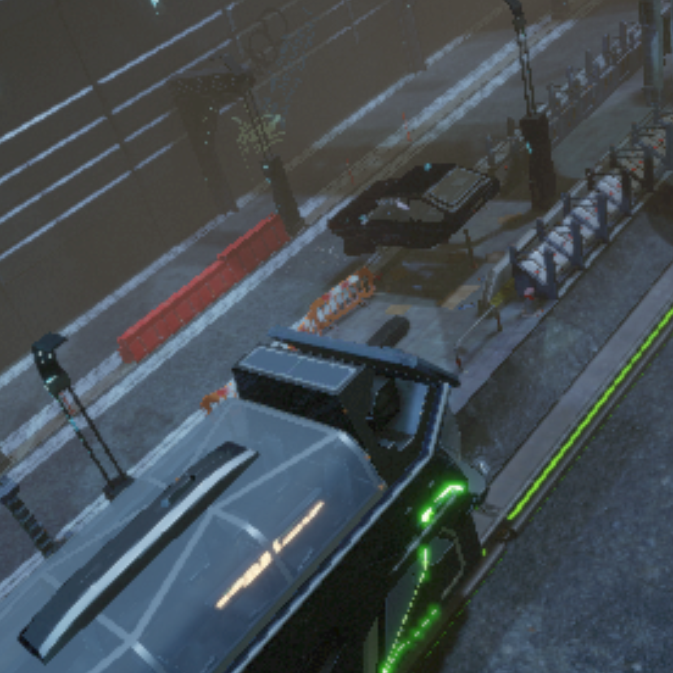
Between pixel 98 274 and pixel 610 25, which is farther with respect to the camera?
pixel 610 25

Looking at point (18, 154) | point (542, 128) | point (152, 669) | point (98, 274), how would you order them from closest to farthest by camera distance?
1. point (152, 669)
2. point (542, 128)
3. point (18, 154)
4. point (98, 274)

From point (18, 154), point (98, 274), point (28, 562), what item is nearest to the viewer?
point (28, 562)

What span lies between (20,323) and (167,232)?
20.8ft

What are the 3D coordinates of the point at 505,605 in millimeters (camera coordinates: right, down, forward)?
(2801, 4598, 13125)

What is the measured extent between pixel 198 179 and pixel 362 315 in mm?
11301

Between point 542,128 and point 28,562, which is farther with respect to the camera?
point 542,128

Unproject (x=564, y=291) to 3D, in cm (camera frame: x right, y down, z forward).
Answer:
(499, -89, 1850)

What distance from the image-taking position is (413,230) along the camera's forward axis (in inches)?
767

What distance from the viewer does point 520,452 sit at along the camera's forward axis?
15092 mm

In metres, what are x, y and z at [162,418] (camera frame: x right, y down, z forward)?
(-4.40, 2.08, 18.91)

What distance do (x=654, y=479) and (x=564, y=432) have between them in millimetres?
1730

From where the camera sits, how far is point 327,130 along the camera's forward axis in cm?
3332

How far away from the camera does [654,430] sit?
15.7 m

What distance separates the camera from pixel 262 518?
35.7ft

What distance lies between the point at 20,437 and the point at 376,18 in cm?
2313

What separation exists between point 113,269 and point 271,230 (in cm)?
585

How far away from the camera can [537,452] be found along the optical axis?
15.0 metres

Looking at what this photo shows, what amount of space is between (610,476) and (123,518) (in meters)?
9.47

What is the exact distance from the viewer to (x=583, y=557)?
13.6 m

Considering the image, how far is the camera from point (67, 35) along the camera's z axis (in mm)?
24132

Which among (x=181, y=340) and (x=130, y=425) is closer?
(x=130, y=425)

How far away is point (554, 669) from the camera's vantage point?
11934 mm
